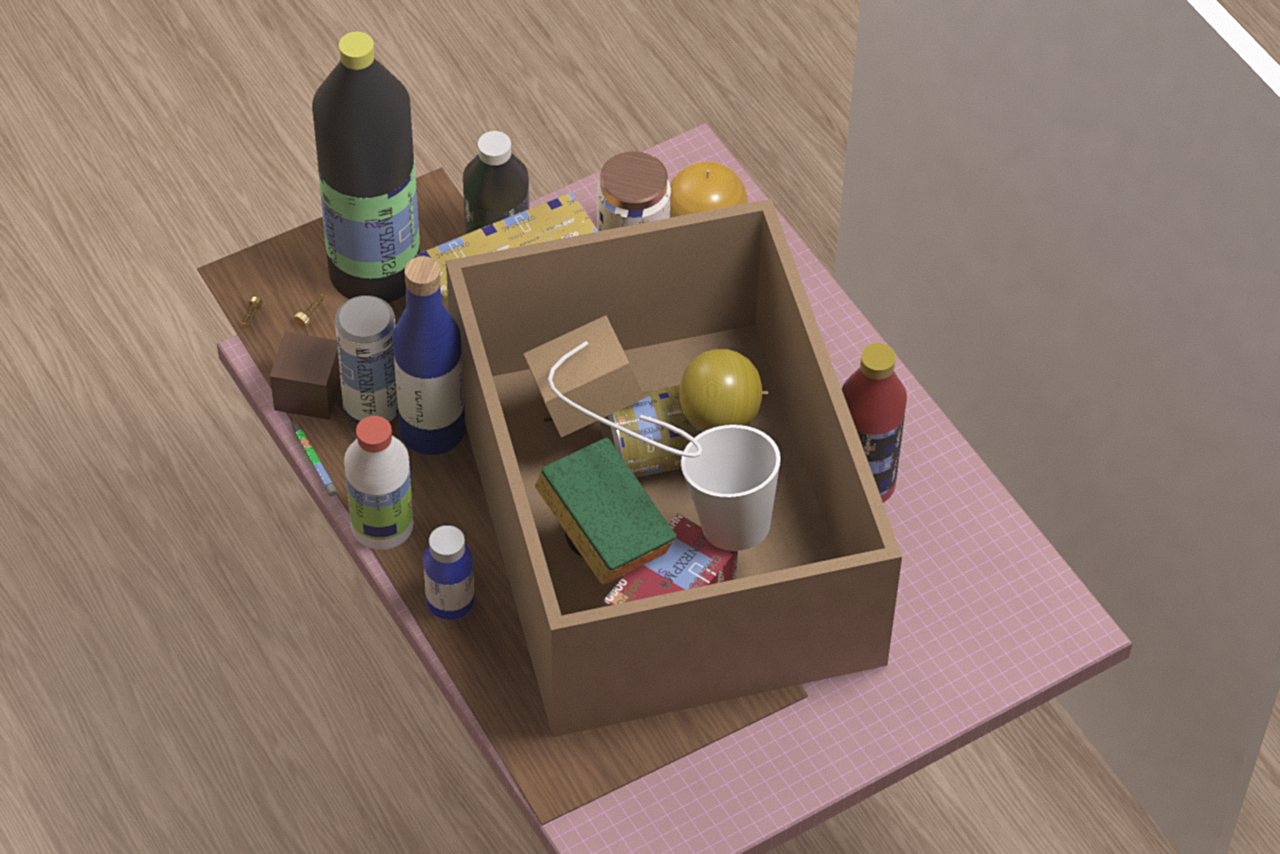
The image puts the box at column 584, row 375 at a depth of 2.92 meters.
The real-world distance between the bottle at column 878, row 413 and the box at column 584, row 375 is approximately 0.26 meters.
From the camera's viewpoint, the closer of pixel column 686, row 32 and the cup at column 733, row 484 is the cup at column 733, row 484.
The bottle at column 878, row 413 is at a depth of 2.88 meters.
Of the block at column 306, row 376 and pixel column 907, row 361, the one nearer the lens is the block at column 306, row 376.
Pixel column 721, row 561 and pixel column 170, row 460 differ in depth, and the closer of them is pixel column 721, row 561.
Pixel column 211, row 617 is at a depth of 3.62 meters.
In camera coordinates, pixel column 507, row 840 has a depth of 3.46 meters.
